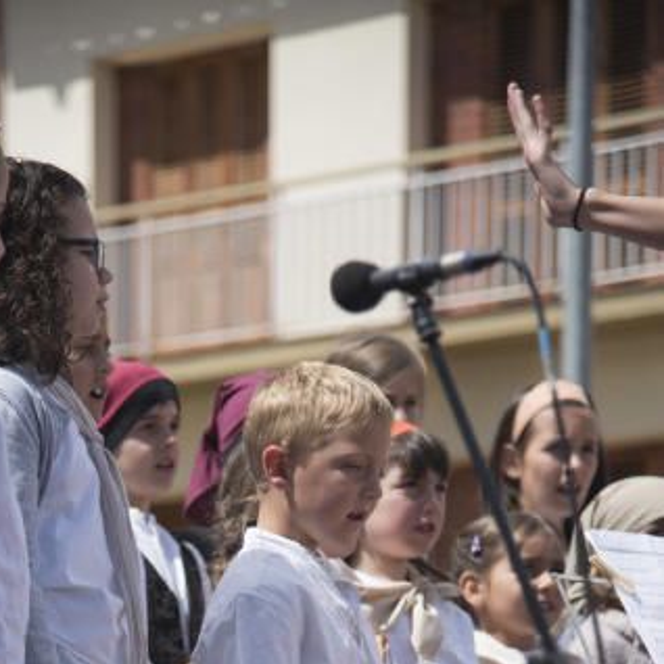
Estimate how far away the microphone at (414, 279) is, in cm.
755.0
